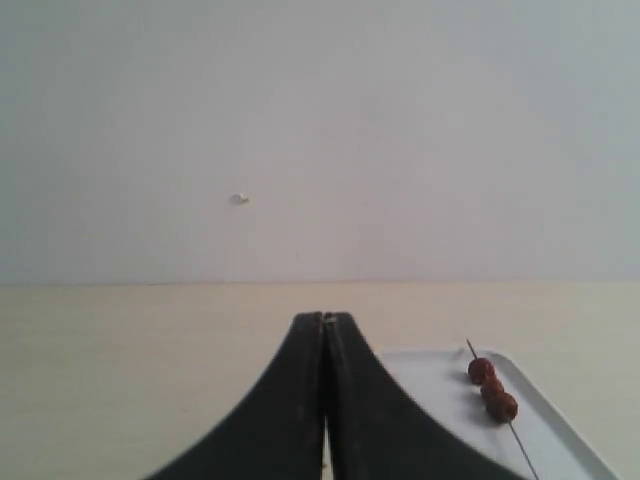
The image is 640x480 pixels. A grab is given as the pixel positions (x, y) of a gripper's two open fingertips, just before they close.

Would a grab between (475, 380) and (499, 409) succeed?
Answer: No

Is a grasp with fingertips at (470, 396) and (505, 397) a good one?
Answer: Yes

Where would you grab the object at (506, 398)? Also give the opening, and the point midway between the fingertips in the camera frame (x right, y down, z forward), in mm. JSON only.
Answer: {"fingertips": [[465, 407], [526, 411]], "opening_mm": 65, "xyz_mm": [179, 194, 500]}

